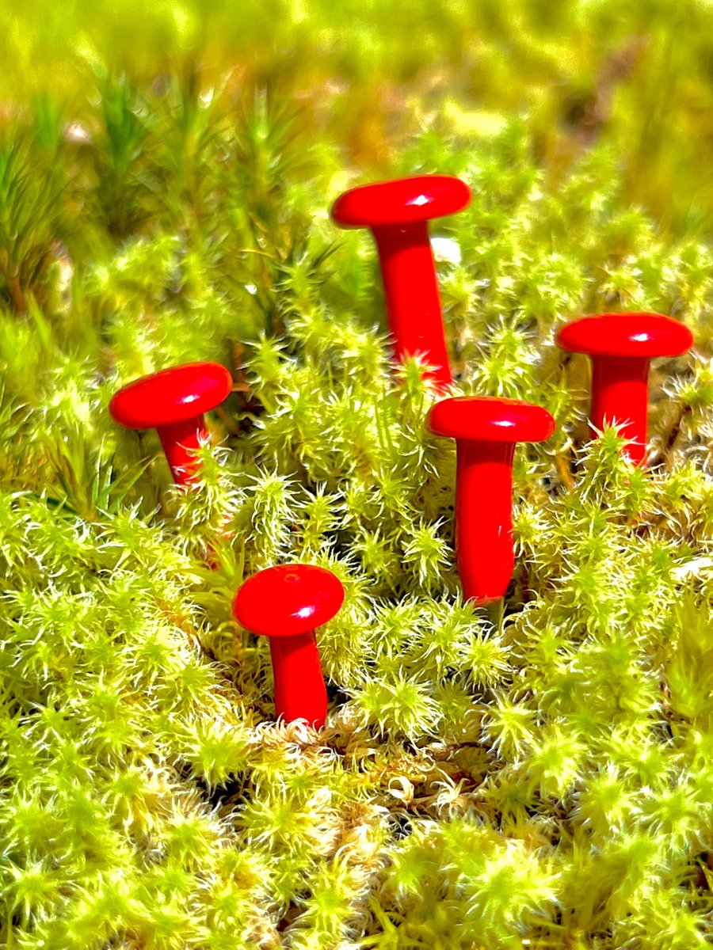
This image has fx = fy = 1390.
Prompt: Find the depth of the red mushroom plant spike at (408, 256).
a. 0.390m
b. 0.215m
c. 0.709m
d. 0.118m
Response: b

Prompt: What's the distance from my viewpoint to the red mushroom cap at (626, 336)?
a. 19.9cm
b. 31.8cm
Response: a

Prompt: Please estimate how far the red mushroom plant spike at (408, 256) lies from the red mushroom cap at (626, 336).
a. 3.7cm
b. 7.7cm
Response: a

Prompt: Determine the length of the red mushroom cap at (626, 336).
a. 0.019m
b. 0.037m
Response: a

